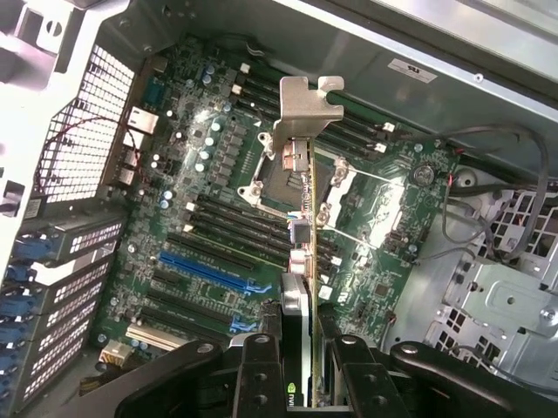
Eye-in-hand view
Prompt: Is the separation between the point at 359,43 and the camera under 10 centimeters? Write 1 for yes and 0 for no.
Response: 0

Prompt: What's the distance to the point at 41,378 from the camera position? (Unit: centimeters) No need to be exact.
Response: 27

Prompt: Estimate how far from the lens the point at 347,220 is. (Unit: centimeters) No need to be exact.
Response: 34

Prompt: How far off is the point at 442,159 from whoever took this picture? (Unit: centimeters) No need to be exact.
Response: 34

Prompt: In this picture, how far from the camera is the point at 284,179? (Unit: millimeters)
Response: 336

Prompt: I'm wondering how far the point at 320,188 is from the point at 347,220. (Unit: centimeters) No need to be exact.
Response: 4

